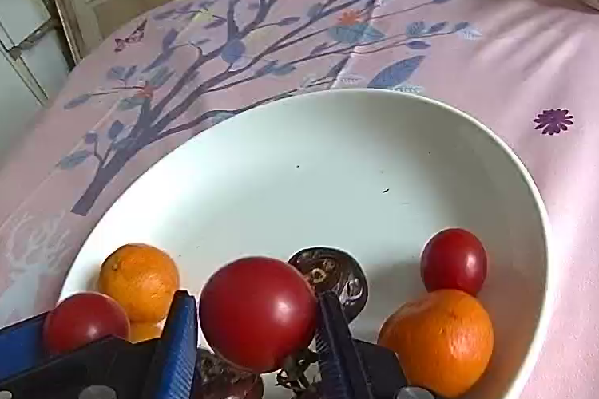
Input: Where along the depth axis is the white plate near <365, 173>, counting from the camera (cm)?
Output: 28.4cm
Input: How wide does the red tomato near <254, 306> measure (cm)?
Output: 2.8cm
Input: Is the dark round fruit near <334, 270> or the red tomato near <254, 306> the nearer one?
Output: the red tomato
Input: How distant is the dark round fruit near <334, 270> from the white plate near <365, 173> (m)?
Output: 0.089m
